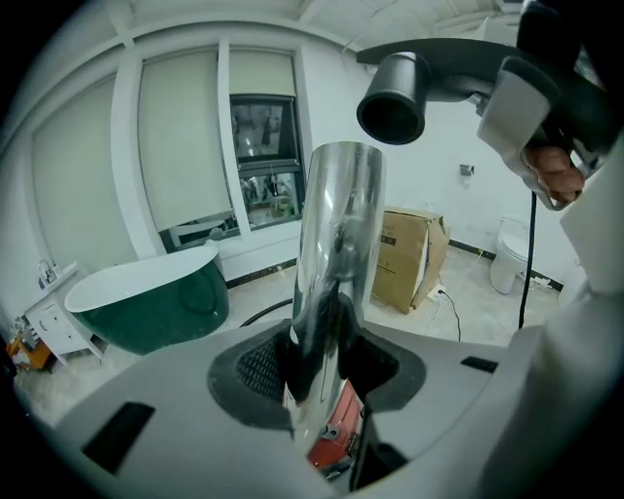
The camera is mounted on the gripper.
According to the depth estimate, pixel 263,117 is 120.2 cm from the camera.
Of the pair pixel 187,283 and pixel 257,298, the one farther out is pixel 257,298.
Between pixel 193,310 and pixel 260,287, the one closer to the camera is pixel 193,310.
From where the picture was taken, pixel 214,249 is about 97.9 cm away.
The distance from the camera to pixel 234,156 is 105.0 cm.
